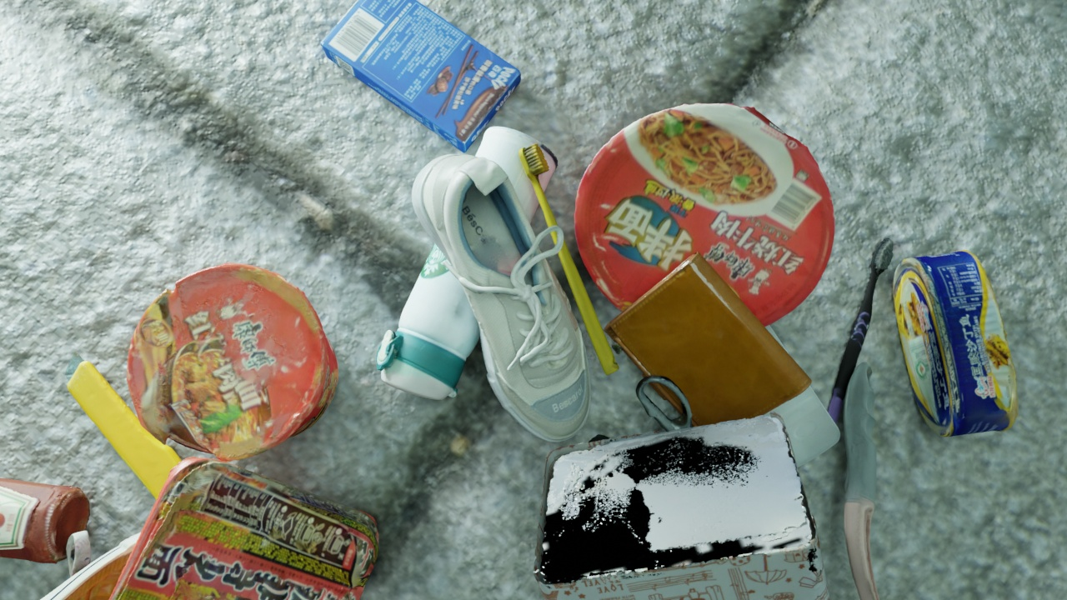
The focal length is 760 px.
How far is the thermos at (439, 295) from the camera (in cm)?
61.9
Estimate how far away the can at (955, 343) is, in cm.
61.6
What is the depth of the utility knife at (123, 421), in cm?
61.4
